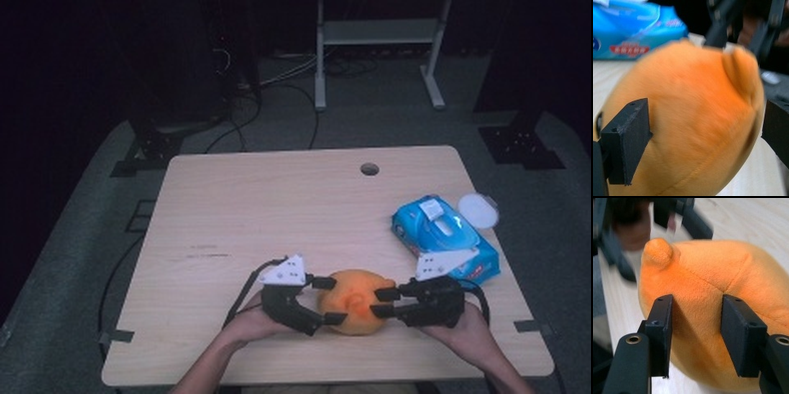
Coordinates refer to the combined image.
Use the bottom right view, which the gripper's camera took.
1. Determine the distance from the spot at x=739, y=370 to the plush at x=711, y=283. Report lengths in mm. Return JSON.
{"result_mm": 44}
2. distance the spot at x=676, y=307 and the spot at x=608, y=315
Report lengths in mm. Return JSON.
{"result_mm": 186}
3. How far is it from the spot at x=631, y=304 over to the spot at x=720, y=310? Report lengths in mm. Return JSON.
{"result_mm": 186}
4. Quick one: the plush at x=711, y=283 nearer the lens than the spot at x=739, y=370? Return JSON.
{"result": false}
